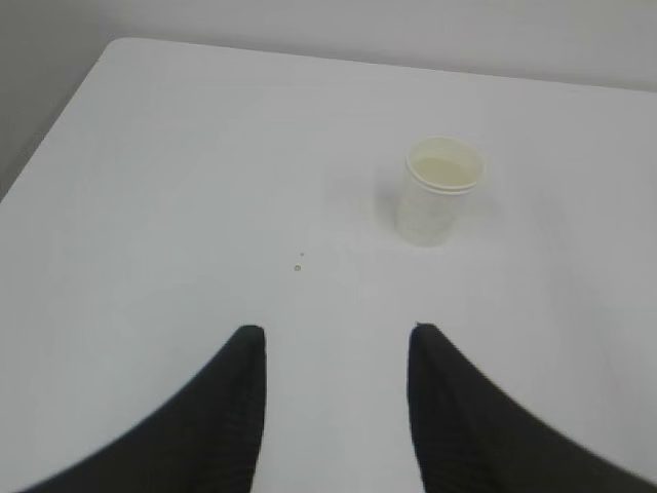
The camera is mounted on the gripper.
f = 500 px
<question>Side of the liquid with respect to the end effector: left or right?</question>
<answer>right</answer>
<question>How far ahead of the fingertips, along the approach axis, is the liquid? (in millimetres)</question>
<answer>367</answer>
